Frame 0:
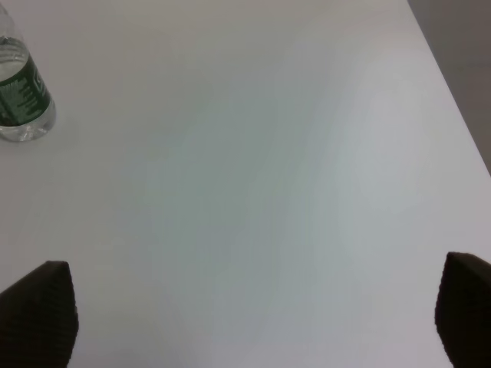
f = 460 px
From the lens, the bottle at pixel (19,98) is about forty centimetres away.
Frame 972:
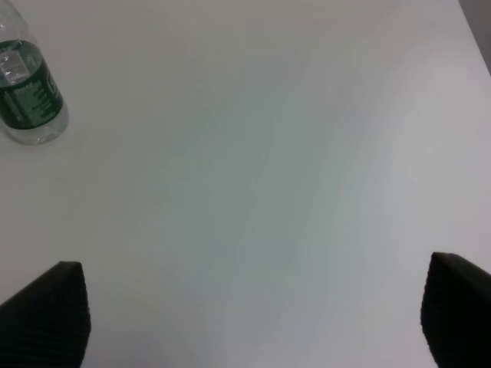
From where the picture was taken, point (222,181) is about forty centimetres away.
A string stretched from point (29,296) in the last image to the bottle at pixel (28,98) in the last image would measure twenty-nine centimetres.
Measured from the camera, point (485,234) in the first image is thirty-eight centimetres away.
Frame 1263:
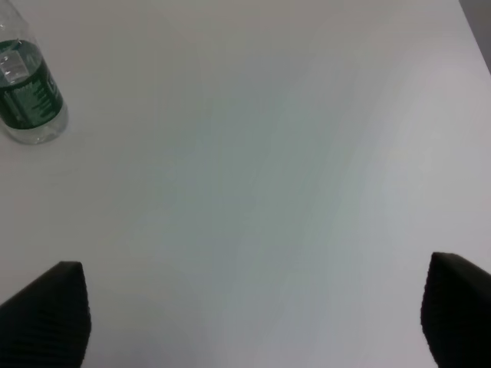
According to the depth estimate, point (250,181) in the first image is forty centimetres from the camera.
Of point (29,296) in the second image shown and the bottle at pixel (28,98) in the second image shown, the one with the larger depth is the bottle at pixel (28,98) in the second image shown.
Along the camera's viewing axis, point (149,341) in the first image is thirty-two centimetres out.
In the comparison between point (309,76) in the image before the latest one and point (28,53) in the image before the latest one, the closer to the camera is point (28,53) in the image before the latest one.
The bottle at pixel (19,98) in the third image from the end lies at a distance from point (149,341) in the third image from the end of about twenty-four centimetres.
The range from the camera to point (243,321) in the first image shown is thirty-three centimetres.
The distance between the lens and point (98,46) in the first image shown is fifty-one centimetres.
